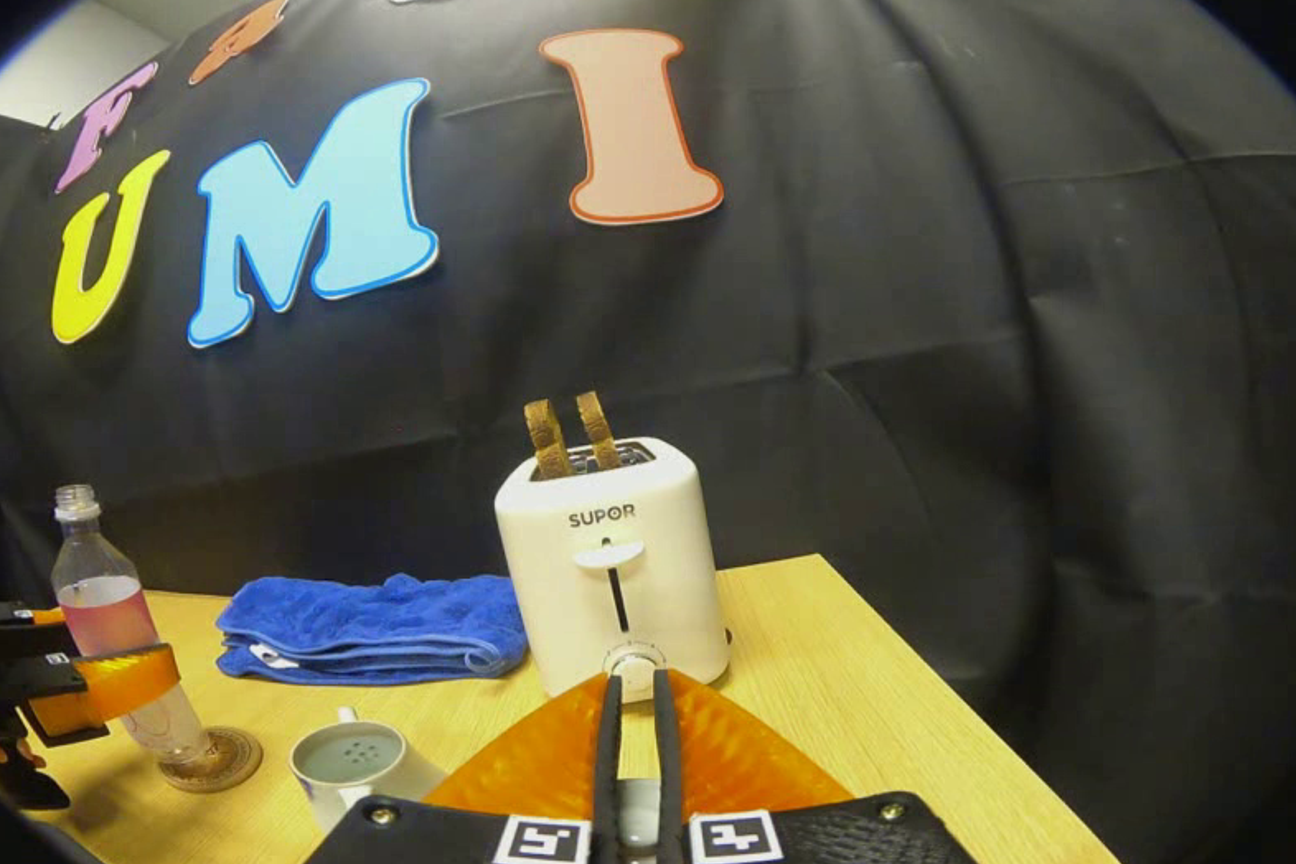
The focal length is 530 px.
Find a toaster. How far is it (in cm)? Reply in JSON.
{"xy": [602, 530], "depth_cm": 28.0}
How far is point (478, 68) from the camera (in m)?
0.45
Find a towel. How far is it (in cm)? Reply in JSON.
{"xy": [317, 633], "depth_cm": 38.4}
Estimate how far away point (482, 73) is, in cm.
45.4
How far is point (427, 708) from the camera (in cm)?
31.7
